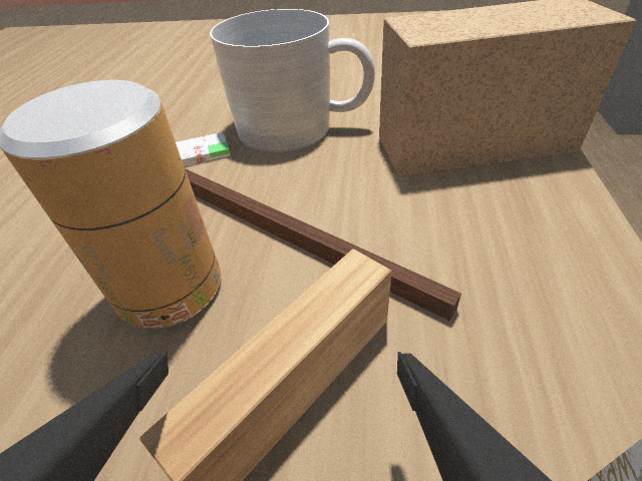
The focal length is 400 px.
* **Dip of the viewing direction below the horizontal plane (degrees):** 44 deg
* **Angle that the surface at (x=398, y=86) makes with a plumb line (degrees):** 0 deg
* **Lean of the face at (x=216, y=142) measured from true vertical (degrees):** 90 deg
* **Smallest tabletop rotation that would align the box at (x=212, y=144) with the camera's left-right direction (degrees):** 19 deg
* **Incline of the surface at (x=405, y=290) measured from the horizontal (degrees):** 89 deg
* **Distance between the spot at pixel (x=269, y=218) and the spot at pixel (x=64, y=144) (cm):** 14 centimetres
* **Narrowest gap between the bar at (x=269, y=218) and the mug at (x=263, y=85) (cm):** 7 centimetres
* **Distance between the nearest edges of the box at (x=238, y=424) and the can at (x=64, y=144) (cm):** 6 centimetres
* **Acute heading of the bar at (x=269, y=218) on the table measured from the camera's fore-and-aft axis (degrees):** 50 deg
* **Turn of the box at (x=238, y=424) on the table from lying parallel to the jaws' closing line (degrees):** 47 deg
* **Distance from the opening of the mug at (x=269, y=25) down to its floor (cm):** 9 centimetres
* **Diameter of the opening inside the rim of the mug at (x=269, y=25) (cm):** 10 centimetres
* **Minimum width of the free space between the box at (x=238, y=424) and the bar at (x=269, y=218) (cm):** 2 centimetres
